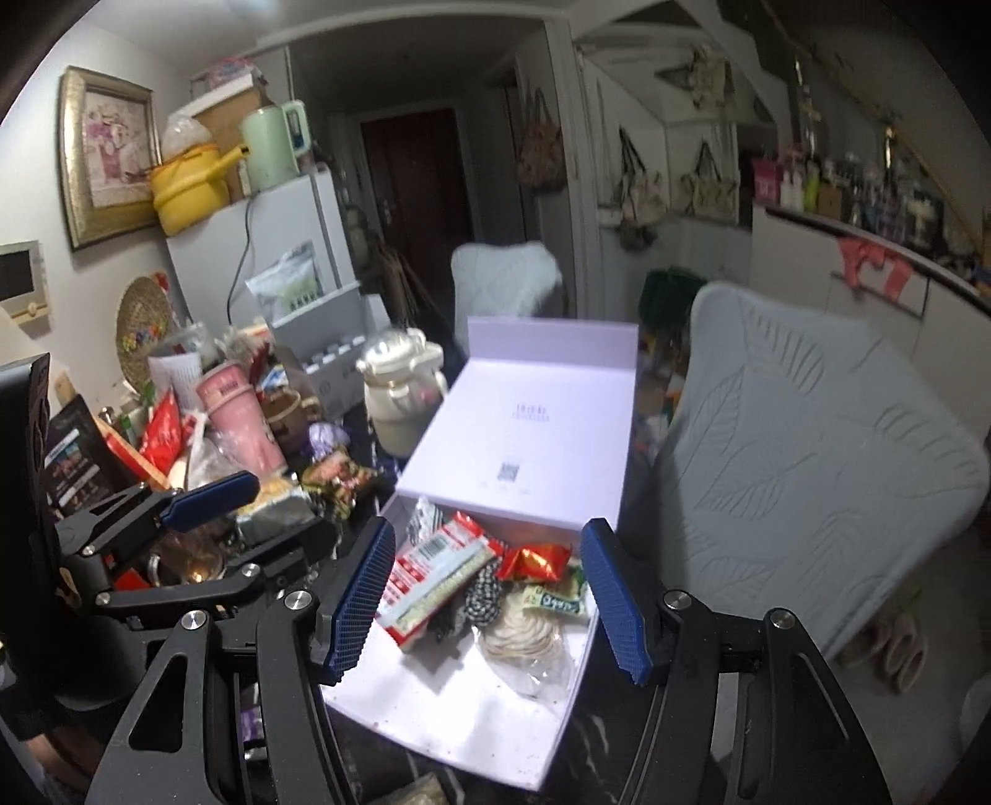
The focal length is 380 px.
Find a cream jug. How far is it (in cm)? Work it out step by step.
Position in the image: (400, 391)
Edges: (364, 402), (446, 383)
Size in pixels = sqrt((446 - 364)^2 + (402 - 383)^2) = 84 px
Actual size: about 10.8 cm
Distance from the camera = focal length * actual size / size in pixels = 380 * 10.8 / 84 = 48.9 cm
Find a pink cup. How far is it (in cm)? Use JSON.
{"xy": [239, 409], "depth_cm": 44.7}
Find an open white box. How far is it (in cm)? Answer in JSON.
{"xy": [446, 700], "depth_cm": 25.2}
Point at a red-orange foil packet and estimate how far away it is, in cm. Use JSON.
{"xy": [536, 561], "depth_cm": 30.5}
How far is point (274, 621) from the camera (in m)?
0.066
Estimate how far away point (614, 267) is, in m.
1.832
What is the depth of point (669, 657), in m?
0.061
